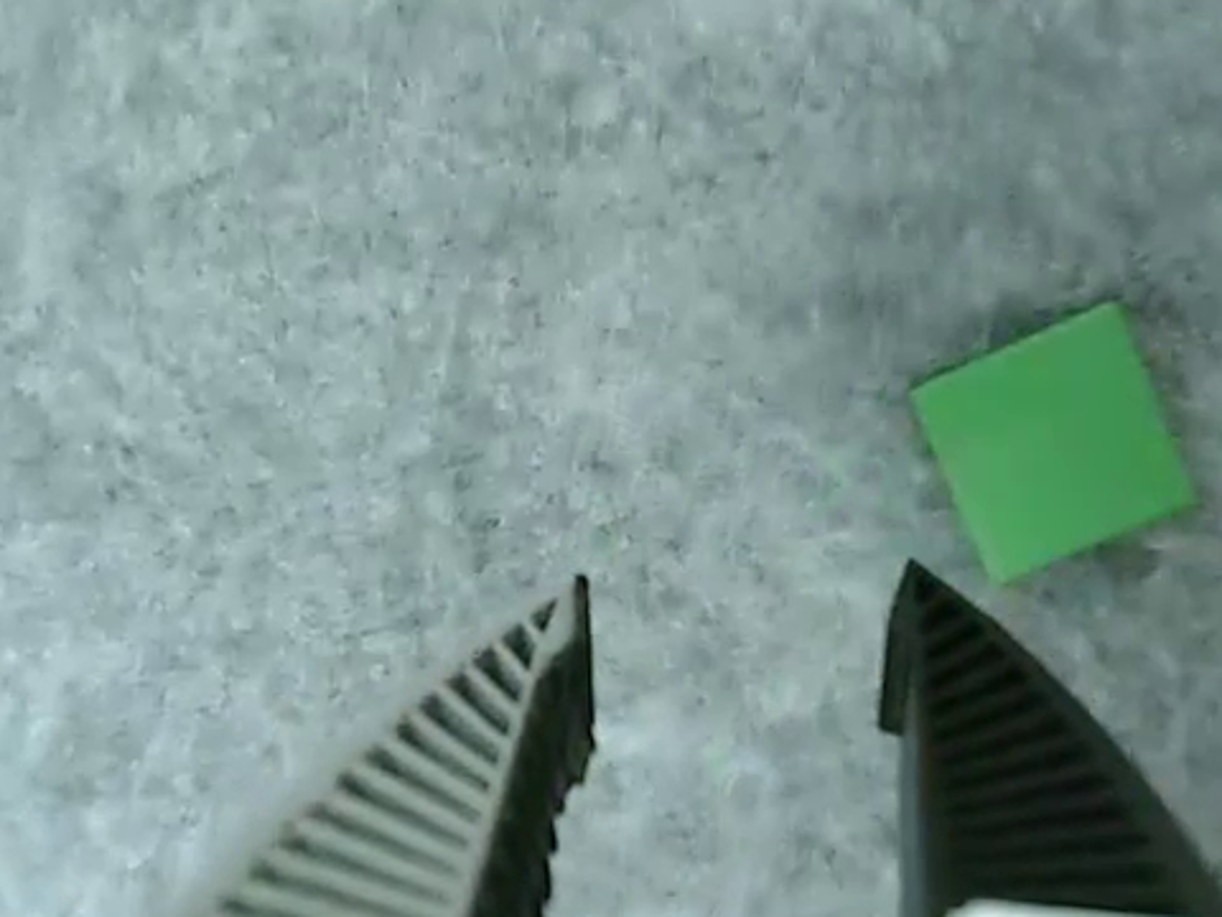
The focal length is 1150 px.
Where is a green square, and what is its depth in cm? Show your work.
Position in the image: (1047, 436)
Opposite edges: (950, 487), (1156, 401)
Span in pixels = sqrt((1156 - 950)**2 + (487 - 401)**2) = 223 px
Real span ~ 3.6 cm
Distance from the camera = focal length * real span / span in pixels = 1150 * 3.6 / 223 = 18.6 cm
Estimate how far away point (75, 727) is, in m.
0.204
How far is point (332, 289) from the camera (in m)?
0.197
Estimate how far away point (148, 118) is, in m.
0.197
